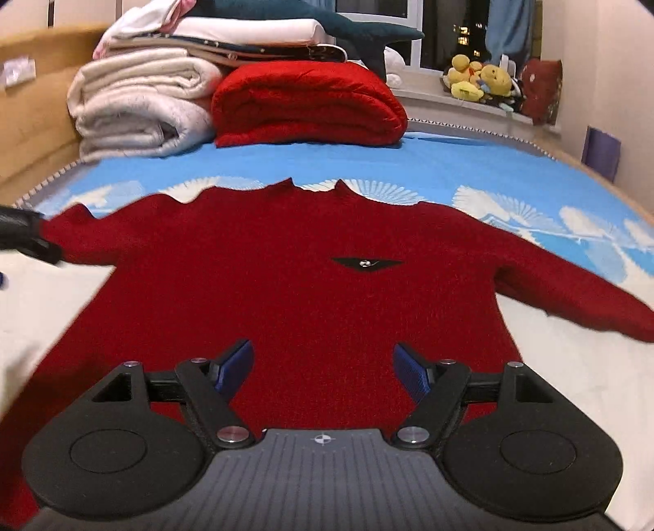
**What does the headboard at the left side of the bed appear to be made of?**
The headboard appears to be made of wood.

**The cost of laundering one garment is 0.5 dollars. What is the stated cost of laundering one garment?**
0.5 dollars

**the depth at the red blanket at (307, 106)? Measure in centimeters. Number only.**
70

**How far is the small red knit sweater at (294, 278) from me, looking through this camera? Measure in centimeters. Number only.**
32

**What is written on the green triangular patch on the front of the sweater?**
The triangular patch on the sweater is black rather than green, and no legible writing can be seen on it.

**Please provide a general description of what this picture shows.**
A long-sleeved garment is laid flat on a bed in front of a black gripper, with folded bedding stacked behind it and plush toys on a windowsill.

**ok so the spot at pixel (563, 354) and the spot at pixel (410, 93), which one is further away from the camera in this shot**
spot at pixel (410, 93)

